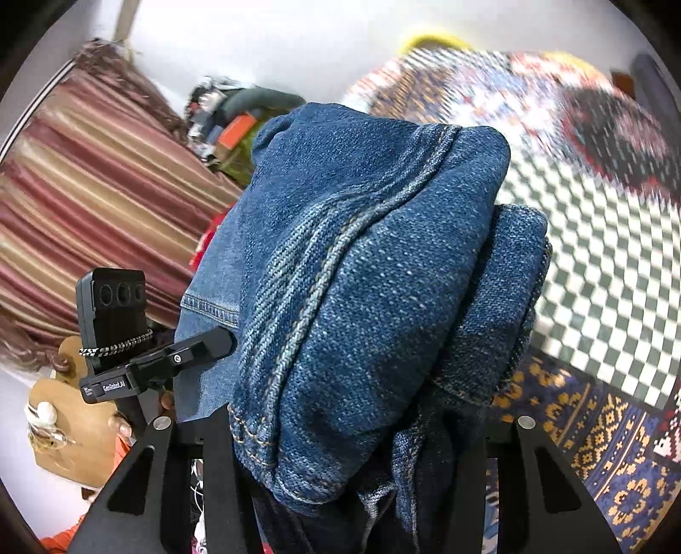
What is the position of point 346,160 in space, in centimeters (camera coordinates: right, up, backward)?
(0.1, 4.0, -7.6)

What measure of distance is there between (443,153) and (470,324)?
46 mm

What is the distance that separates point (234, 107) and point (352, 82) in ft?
2.27

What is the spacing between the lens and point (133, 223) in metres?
1.25

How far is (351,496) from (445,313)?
0.06 m

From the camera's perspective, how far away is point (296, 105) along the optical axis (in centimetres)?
134.7

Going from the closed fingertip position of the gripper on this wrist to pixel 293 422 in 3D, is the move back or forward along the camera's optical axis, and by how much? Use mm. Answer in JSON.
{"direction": "back", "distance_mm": 76}

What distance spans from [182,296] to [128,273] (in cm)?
164.3

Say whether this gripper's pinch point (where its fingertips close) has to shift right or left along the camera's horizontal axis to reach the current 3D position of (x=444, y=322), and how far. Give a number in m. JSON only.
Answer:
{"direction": "right", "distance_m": 0.021}

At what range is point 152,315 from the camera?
4.789 feet

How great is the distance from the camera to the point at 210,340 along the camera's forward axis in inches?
5.38

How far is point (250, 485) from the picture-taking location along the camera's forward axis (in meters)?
0.06

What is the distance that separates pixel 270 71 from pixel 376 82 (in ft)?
3.88

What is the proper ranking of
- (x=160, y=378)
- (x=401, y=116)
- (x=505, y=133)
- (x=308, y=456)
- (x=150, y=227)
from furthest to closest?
1. (x=150, y=227)
2. (x=401, y=116)
3. (x=505, y=133)
4. (x=160, y=378)
5. (x=308, y=456)

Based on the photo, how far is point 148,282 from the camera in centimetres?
139.4

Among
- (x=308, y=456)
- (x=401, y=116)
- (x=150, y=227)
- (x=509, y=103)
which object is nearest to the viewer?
(x=308, y=456)

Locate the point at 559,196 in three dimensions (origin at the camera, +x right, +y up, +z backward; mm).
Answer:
(208, 87, -176)

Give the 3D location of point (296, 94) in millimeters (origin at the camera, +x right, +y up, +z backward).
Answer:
(-301, 1213, -1299)

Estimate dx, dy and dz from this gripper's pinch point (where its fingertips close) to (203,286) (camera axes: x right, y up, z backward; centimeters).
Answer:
(-9.9, 3.7, -3.4)

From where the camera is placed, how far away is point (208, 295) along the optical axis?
0.517 ft

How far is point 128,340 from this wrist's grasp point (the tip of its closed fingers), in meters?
0.20

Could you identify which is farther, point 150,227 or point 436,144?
point 150,227

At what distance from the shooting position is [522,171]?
19.9 centimetres

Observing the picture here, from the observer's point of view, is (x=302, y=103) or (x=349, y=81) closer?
(x=349, y=81)

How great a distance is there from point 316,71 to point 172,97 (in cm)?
130.5

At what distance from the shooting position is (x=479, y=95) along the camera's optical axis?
30.7 cm

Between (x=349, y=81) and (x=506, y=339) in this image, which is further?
(x=349, y=81)
